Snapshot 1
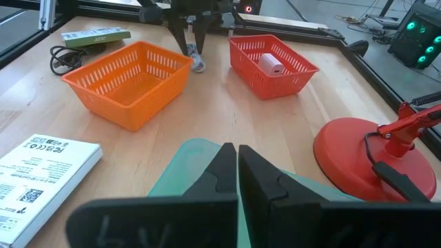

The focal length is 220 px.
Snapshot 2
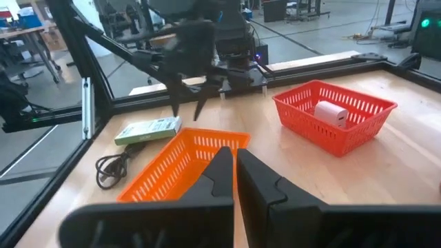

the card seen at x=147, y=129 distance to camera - 16.7 inches
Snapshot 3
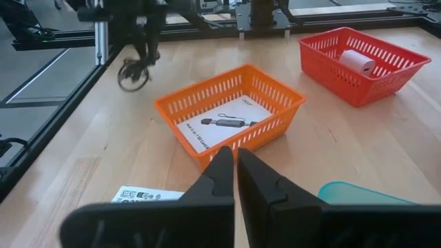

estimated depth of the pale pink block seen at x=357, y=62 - 13.6 inches
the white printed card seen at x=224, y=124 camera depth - 11.7 inches
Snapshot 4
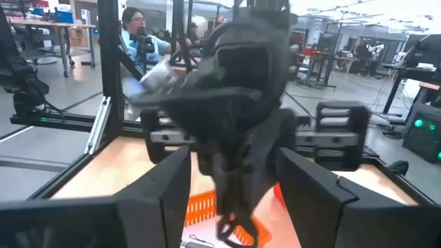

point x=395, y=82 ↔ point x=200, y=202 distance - 178.3 inches
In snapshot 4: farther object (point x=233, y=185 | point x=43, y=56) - point x=43, y=56
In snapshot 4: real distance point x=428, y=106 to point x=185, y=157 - 166.7 inches
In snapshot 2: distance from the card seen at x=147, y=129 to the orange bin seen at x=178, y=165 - 5.0 inches
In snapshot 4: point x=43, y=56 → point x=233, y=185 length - 188.2 inches
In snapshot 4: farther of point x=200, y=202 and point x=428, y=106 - point x=428, y=106
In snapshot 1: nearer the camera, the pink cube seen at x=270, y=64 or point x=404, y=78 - the pink cube seen at x=270, y=64
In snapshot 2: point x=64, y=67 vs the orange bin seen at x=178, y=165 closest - the orange bin seen at x=178, y=165
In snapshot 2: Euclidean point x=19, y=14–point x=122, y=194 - 178.8 inches
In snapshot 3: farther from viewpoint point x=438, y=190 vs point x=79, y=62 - point x=79, y=62
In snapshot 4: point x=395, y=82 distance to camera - 144.9 inches
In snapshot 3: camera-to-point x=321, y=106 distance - 13.2 inches
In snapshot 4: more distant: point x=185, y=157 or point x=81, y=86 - point x=81, y=86
